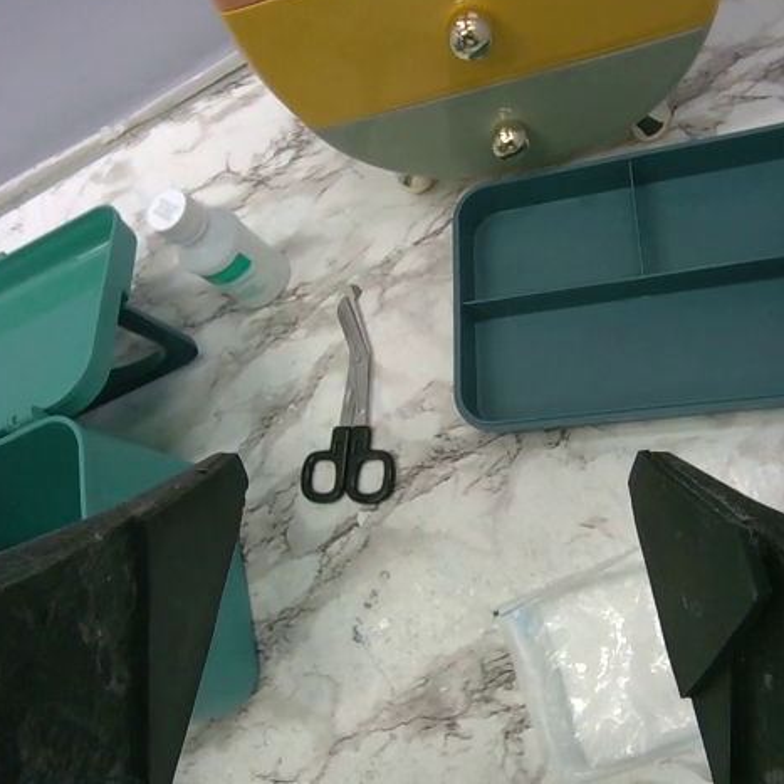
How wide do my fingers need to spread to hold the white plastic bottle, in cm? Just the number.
4.3
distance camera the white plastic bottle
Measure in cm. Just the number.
40.5
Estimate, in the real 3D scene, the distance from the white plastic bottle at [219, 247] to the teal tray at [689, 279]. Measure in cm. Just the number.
27.9
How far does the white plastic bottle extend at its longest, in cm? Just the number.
10.0
